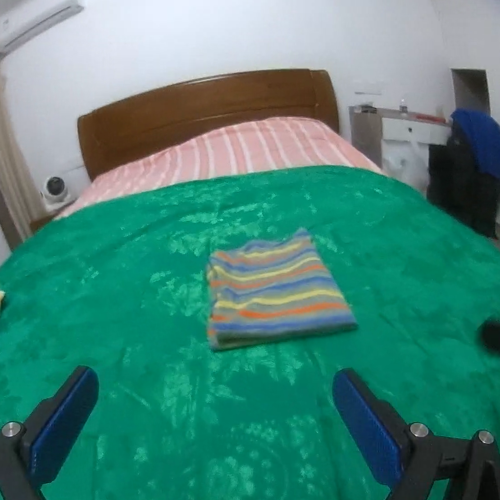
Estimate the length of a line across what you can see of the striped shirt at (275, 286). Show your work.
True span: about 18.2 cm
Edges: (210, 297), (333, 277)
Span in pixels = sqrt((333 - 210)^2 + (297 - 277)^2) = 125 px
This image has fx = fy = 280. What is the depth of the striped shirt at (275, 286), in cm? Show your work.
Distance from the camera = focal length * true span / span in pixels = 280 * 18.2 / 125 = 40.8 cm
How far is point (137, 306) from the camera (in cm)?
41.3
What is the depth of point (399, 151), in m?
1.21
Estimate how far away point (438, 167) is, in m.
1.17
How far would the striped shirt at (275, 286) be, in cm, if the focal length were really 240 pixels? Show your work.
Distance from the camera = focal length * true span / span in pixels = 240 * 18.2 / 125 = 34.9 cm
